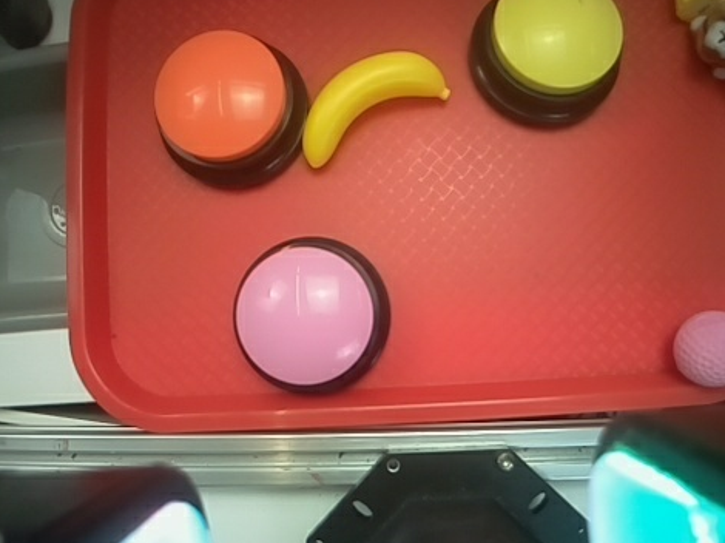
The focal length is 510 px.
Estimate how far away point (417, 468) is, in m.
0.263
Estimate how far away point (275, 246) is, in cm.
26.9
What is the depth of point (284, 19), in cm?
29.2
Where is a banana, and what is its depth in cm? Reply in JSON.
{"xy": [364, 96], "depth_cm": 27.2}
